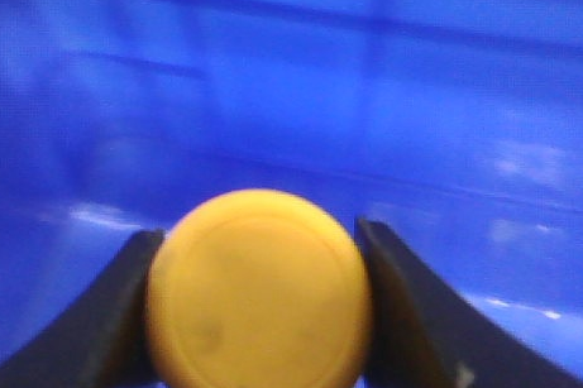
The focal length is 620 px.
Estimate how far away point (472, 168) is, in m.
0.25
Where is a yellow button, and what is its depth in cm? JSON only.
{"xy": [261, 307], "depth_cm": 10.4}
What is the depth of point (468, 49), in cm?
18.5
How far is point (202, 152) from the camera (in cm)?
30.2
